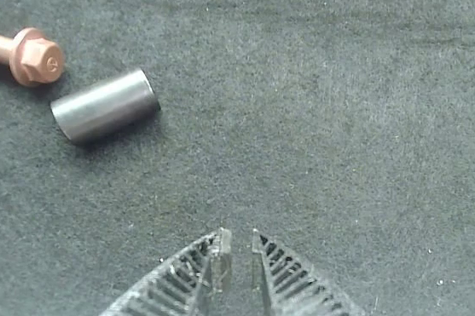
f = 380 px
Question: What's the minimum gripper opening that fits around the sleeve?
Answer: 1.8 cm

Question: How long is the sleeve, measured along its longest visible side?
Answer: 3.6 cm

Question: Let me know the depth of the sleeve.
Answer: 14.5 cm

